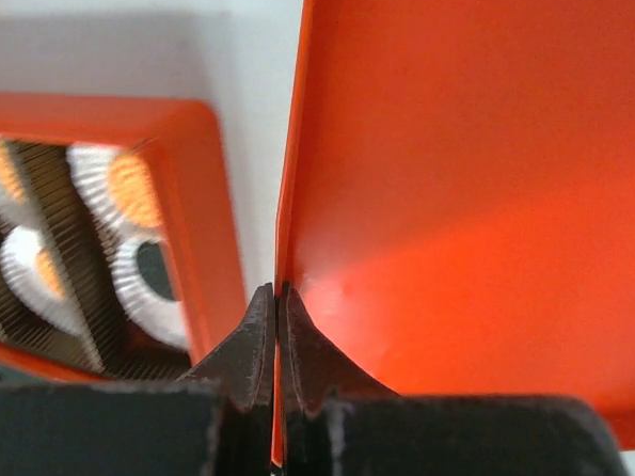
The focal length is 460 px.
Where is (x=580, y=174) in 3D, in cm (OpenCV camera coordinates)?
(8.7, -2.1, 15.9)

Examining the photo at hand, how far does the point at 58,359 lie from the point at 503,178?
0.337 m

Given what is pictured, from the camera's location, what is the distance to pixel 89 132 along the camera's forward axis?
200 millimetres

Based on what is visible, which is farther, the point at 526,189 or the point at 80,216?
the point at 80,216

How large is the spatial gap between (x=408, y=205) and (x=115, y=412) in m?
0.137

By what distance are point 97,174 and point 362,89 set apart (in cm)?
19.3

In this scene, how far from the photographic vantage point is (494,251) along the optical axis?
0.566 feet

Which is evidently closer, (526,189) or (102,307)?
(526,189)

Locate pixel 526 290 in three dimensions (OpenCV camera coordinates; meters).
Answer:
(0.080, 0.020, 0.184)

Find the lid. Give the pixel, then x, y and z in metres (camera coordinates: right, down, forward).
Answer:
(509, 176), at (0.063, -0.020, 0.157)

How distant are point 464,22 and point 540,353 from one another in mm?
141

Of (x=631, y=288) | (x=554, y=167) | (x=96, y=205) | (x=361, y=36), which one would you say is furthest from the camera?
(x=96, y=205)

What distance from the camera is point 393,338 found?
189mm

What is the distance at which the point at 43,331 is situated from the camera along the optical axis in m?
0.362

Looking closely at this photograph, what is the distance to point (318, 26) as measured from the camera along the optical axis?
129 mm

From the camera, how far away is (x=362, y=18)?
0.425 feet

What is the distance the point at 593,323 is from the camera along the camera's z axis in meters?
0.195

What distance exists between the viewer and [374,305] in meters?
0.179
